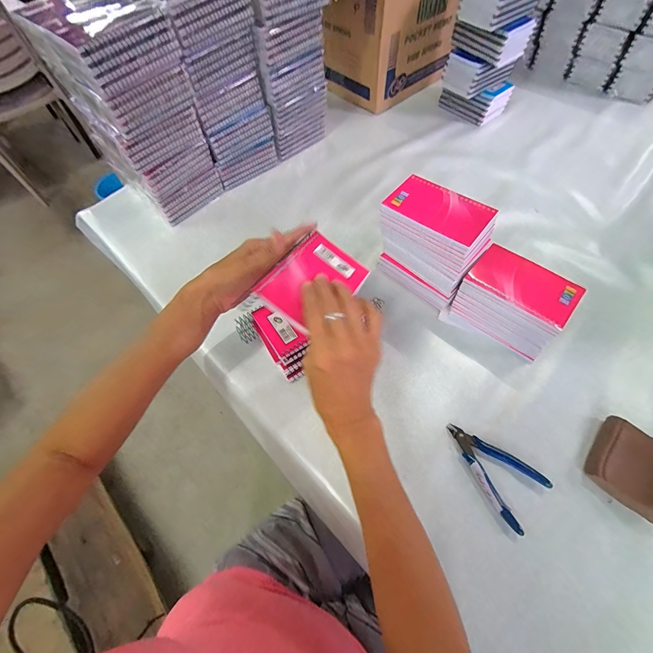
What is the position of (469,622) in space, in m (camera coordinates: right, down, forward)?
(0.141, 0.293, 0.320)

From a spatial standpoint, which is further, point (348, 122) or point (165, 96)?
point (348, 122)

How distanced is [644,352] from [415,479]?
1.231ft

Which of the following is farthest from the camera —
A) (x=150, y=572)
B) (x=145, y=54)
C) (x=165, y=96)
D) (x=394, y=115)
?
(x=150, y=572)

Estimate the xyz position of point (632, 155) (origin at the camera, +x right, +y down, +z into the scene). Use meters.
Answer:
(0.660, -0.368, 0.699)

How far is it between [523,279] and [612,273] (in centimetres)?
21.5

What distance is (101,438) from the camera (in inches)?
13.46

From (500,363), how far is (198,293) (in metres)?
0.406

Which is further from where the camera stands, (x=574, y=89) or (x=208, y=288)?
(x=574, y=89)

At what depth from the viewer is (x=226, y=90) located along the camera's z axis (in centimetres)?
56.8

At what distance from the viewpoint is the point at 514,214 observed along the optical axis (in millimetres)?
617

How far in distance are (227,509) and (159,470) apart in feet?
0.846

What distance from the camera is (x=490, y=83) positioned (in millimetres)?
722

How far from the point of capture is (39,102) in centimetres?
191.7

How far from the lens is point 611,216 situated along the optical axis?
59.4 centimetres

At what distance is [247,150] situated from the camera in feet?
2.157

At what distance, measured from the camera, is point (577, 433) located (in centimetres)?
41.2

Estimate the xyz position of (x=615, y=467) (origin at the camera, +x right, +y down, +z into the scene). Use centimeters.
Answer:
(32.6, 15.9, 36.6)

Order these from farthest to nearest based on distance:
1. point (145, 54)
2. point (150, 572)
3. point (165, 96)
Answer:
1. point (150, 572)
2. point (165, 96)
3. point (145, 54)

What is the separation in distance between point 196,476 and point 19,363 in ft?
3.984

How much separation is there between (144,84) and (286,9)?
26.8cm

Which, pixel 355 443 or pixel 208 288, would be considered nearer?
pixel 355 443

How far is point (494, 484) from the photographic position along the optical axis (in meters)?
0.381
